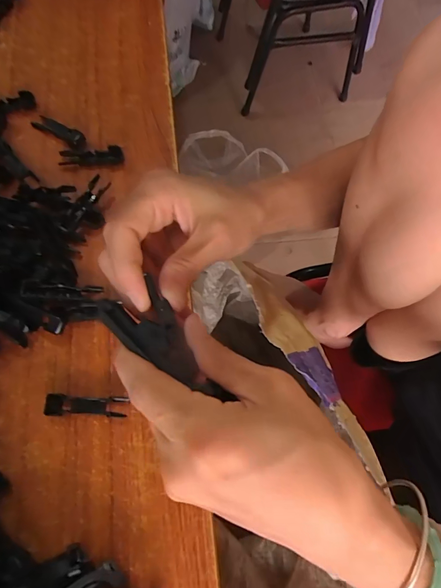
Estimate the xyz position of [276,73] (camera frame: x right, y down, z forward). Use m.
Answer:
(0.176, -0.698, 1.092)

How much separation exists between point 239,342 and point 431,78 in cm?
39.9

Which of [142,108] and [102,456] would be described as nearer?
[102,456]

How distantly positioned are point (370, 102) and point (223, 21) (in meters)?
0.606

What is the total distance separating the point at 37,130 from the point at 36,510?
317 millimetres

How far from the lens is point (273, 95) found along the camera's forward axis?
1.128 metres

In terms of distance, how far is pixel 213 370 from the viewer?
15.7cm

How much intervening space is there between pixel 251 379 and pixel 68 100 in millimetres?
342

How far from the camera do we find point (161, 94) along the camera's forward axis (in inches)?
13.50

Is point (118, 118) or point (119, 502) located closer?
point (119, 502)

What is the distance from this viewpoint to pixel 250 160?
0.812 metres

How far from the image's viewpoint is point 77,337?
0.861ft

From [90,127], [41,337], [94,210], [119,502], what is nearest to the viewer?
[119,502]

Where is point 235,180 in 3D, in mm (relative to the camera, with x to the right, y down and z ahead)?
(35, -267, 816)

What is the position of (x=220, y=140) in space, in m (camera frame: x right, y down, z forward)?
(-0.001, -0.346, 0.782)

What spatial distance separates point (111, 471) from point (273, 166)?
2.468 feet

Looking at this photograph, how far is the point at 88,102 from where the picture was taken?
13.67 inches

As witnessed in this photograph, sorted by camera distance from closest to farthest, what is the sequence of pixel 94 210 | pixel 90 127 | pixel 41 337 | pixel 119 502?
pixel 119 502 < pixel 41 337 < pixel 94 210 < pixel 90 127

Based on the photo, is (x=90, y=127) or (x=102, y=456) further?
(x=90, y=127)

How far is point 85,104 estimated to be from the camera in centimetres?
34.2

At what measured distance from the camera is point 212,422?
127 millimetres

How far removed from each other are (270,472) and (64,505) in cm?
17.0

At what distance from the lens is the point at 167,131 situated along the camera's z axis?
12.95 inches
